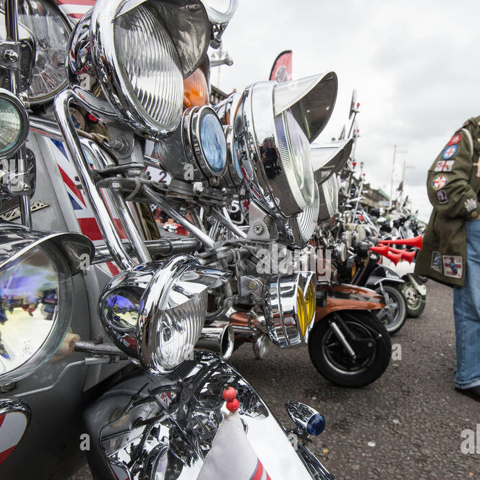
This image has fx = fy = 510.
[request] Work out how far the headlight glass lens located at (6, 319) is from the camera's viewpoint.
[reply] Approximately 50.9cm.
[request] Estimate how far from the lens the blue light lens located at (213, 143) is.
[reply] Roughly 69.8cm from the viewpoint.
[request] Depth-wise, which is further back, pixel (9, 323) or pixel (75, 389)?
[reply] That would be pixel (75, 389).
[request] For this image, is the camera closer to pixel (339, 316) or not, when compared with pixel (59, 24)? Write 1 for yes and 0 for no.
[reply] 0
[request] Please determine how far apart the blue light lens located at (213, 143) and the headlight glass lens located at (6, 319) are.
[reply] Estimated: 34.8cm.
